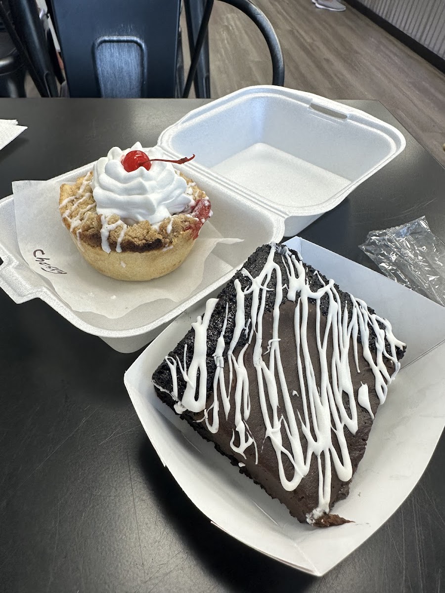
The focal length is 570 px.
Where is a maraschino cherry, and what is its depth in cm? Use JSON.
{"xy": [145, 160], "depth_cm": 32.8}
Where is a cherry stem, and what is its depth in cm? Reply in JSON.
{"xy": [168, 160], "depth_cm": 33.6}
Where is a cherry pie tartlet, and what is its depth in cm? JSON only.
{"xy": [134, 214], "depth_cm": 32.7}
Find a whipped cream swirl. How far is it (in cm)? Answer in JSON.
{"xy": [139, 189], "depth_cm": 32.1}
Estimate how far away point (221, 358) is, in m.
0.26
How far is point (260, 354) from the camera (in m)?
0.26
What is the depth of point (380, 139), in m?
0.42
